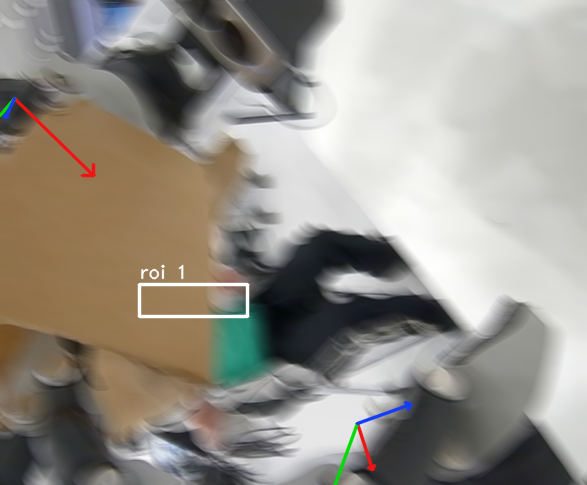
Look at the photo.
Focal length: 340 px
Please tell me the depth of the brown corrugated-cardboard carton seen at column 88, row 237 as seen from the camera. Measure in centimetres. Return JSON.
{"result_cm": 9.6}
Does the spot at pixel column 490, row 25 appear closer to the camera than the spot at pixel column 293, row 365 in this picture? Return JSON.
{"result": true}
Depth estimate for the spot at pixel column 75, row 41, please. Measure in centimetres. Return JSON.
{"result_cm": 93.7}
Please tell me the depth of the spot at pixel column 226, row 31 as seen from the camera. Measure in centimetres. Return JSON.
{"result_cm": 12.6}
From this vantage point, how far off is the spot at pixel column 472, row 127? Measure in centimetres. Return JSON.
{"result_cm": 27.1}
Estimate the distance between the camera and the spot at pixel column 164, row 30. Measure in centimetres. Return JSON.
{"result_cm": 20.6}
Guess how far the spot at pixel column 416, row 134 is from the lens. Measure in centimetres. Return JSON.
{"result_cm": 31.9}
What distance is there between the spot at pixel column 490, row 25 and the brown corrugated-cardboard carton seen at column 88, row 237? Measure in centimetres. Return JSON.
{"result_cm": 28.3}
